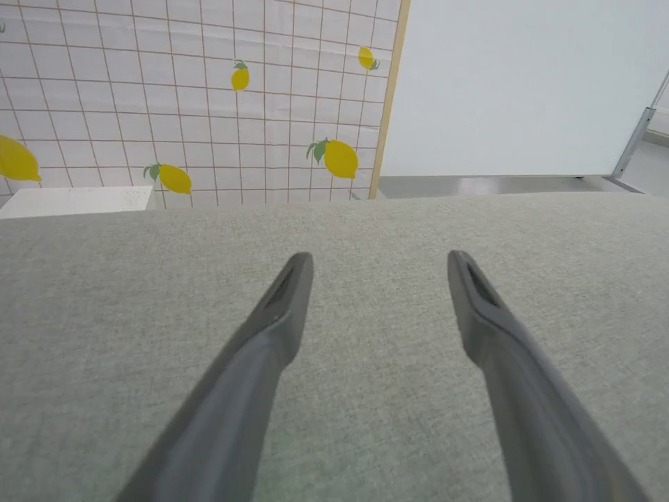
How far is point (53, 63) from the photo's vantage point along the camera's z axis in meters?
0.501

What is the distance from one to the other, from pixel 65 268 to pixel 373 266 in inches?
5.97

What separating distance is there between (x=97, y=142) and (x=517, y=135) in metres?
1.048

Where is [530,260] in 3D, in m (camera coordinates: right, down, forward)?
(0.131, 0.006, 0.221)

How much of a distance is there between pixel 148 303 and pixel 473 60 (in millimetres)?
950

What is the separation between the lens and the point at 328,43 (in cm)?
57.2

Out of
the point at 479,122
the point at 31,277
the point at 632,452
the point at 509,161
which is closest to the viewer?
the point at 632,452

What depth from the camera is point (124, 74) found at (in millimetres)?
532

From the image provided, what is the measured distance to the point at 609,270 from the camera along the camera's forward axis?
0.221 metres

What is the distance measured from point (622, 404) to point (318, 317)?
13.6 centimetres

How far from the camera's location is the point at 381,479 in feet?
0.353

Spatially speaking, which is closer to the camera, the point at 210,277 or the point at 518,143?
the point at 210,277

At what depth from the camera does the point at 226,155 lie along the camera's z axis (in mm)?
642

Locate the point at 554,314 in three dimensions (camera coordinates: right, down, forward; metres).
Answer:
(0.119, 0.034, 0.178)

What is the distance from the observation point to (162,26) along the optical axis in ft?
1.664

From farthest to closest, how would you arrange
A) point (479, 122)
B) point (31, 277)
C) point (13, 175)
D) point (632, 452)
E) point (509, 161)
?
point (509, 161), point (479, 122), point (13, 175), point (31, 277), point (632, 452)

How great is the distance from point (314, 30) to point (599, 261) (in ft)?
1.779

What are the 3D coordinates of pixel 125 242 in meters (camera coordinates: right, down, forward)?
(-0.112, -0.005, 0.193)

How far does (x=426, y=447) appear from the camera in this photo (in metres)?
0.116

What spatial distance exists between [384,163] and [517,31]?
0.475 meters

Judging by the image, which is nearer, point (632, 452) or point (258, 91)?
point (632, 452)

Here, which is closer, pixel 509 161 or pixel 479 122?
pixel 479 122

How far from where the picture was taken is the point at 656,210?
1.161 feet
